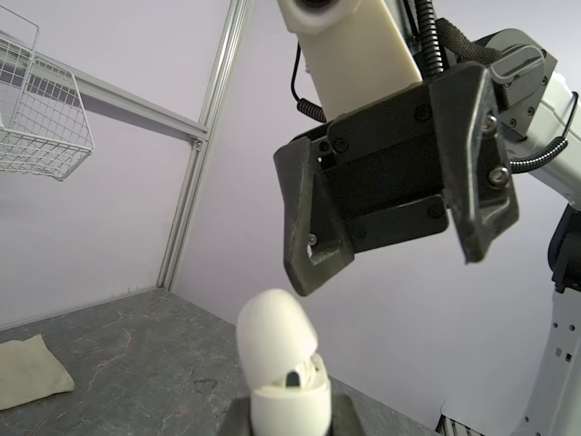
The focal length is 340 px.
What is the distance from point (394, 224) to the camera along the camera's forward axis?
180 millimetres

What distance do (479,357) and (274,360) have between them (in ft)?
2.560

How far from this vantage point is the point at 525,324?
689 mm

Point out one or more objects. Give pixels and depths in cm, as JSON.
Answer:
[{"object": "white case", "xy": [292, 435], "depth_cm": 7.6}]

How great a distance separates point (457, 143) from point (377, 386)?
2.500 ft

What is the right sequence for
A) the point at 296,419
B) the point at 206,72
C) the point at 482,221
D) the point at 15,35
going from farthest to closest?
1. the point at 206,72
2. the point at 15,35
3. the point at 482,221
4. the point at 296,419

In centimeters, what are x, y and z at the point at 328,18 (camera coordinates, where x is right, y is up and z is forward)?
(1.6, 7.7, 14.5)

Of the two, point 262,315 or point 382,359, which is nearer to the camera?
point 262,315

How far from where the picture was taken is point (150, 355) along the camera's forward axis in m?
0.589

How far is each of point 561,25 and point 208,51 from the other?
725 mm

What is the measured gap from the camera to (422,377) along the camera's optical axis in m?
0.743

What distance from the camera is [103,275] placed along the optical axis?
728 millimetres

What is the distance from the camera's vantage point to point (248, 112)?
0.874 m

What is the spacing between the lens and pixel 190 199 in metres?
0.903

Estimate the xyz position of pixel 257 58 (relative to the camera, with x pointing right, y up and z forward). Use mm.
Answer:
(-84, 374, 867)

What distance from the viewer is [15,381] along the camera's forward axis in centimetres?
43.3

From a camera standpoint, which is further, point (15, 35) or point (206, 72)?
point (206, 72)

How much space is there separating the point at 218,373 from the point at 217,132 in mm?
555
